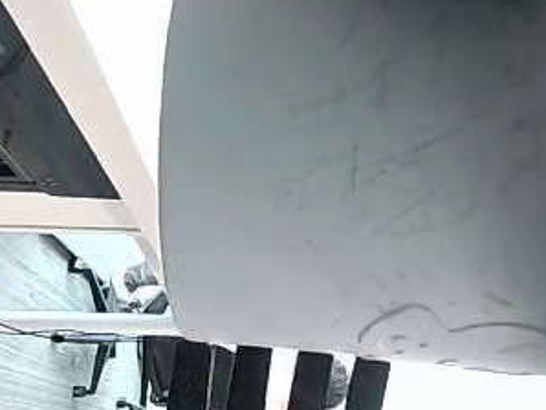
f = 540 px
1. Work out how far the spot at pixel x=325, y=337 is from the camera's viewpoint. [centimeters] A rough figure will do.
~7 centimeters
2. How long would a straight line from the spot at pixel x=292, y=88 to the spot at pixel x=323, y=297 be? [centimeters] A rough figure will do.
~2 centimeters
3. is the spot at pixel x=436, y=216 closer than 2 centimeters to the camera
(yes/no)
No
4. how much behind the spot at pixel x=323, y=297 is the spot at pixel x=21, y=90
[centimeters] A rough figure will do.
~40 centimeters
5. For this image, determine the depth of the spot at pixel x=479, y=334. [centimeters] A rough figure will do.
~6 centimeters
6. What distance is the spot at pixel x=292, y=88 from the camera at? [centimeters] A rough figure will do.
~6 centimeters
